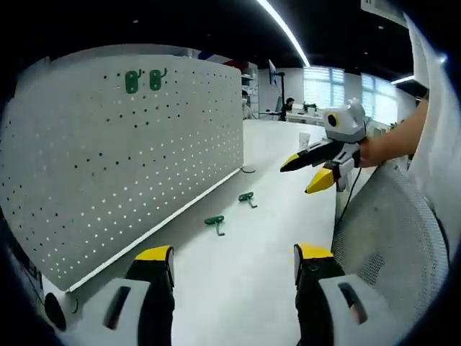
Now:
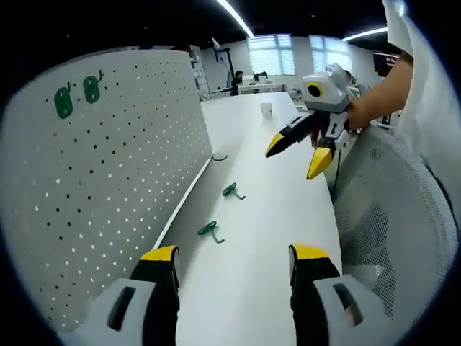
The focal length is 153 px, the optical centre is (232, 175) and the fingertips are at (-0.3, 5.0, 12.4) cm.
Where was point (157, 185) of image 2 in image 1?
[177, 177]
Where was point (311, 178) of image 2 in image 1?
[309, 192]
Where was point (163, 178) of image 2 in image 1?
[185, 173]
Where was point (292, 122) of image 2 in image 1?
[311, 146]
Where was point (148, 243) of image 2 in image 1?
[153, 220]
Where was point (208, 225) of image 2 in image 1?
[216, 218]
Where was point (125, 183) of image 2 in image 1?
[151, 164]
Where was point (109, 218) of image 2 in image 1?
[127, 185]
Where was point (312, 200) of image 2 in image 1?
[317, 222]
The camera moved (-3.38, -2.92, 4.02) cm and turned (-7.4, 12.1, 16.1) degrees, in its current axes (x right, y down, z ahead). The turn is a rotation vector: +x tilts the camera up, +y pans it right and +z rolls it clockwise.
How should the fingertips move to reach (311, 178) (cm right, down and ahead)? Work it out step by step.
Same point in image 1: (309, 192)
Lens distortion: small
With the camera's turn undone = (309, 192) rotated by (7.4, -12.1, -16.1) degrees = (271, 156)
Shift in x = 271 - 311 = -40 px
Pixels from centre = 271 - 232 = 39 px
Depth = (focal length * move right - pixels from centre * move ahead) / shift = (153 * (-3.38) - 39 * 4.02) / (-40) = (-517.14 - 156.78) / (-40) = -673.92 / (-40) = 16.8 cm
Right of the camera ~ 9.5 cm
Down from the camera ~ 0.3 cm
Offset = (right, down, depth) - fingertips = (9.5, 0.3, 16.8) - (-0.3, 5.0, 12.4) = (9.8, -4.7, 4.4) cm
Between the fingers? no
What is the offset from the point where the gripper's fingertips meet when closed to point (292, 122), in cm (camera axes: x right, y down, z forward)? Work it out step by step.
Same point in image 1: (311, 146)
Lens distortion: too large to triangulate
Depth ~ 25.3 cm
Right of the camera ~ 10.9 cm
Down from the camera ~ -9.9 cm
Offset = (right, down, depth) - fingertips = (10.9, -9.9, 25.3) - (-0.3, 5.0, 12.4) = (11.2, -14.9, 12.9) cm
Between the fingers? no
